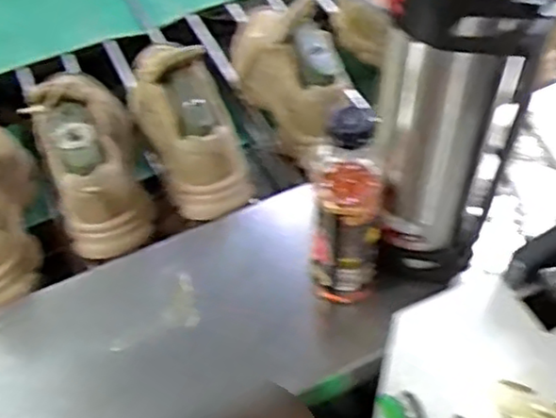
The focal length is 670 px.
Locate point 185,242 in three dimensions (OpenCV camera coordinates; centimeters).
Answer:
(-10.4, 3.9, 75.1)

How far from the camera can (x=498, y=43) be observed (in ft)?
1.68

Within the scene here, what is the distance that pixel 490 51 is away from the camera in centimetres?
51.5

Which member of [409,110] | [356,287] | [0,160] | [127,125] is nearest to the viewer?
[409,110]

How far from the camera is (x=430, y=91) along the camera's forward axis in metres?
0.58

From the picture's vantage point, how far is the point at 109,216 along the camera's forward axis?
75.2 centimetres

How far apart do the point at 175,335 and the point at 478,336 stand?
31.2 centimetres

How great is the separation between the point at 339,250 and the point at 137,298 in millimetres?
219

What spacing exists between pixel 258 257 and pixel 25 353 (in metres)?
0.27

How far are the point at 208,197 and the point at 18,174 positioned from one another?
0.24 metres

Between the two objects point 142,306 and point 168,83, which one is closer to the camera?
point 142,306

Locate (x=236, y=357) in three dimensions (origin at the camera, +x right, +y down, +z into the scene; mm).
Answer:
(-42, 149, 666)

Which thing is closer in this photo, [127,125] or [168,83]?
[168,83]

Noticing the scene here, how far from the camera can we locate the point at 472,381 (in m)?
0.50

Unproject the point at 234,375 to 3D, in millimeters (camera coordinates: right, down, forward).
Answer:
(-43, 165, 657)

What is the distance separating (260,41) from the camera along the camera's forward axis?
0.90 m

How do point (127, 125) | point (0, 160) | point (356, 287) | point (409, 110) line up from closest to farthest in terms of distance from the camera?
point (409, 110)
point (356, 287)
point (0, 160)
point (127, 125)

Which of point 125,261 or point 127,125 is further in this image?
point 127,125

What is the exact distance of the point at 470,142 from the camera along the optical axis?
59.6cm

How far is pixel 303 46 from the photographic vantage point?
0.82 meters

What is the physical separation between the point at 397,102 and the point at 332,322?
0.26 metres

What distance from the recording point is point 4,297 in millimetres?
732

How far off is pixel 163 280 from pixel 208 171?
14.1cm
